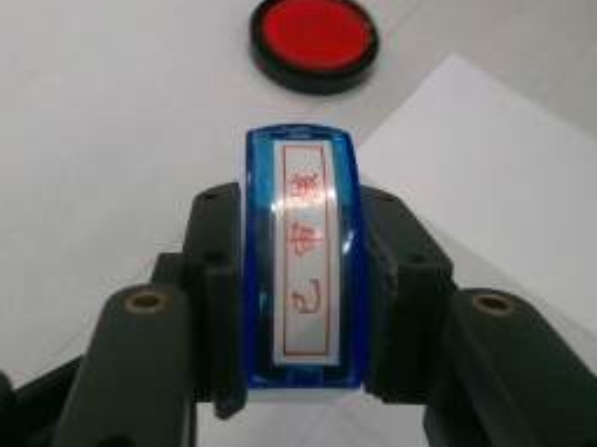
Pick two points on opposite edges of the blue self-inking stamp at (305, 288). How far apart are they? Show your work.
True span: about 5.6 cm
Edges: (305, 125), (305, 387)
Apparent span = 387 - 125 = 262 px
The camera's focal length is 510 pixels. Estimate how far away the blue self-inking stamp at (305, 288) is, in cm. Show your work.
Depth = focal length * true span / apparent span = 510 * 5.6 / 262 = 10.9 cm
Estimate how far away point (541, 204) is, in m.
0.24
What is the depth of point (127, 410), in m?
0.06
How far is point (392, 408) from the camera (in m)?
0.20
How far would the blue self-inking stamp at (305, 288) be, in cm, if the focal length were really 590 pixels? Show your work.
Depth = focal length * true span / apparent span = 590 * 5.6 / 262 = 12.6 cm
